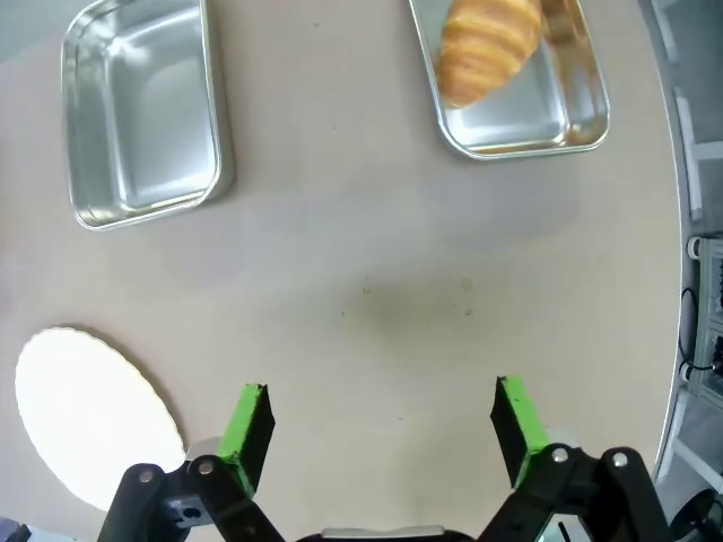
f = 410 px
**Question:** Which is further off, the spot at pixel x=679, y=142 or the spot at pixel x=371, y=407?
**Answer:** The spot at pixel x=679, y=142.

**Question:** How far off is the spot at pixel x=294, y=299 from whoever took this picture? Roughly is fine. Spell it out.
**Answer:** Thirty-one centimetres.

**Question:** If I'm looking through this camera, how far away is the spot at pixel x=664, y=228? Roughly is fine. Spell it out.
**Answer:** Twenty-nine centimetres.

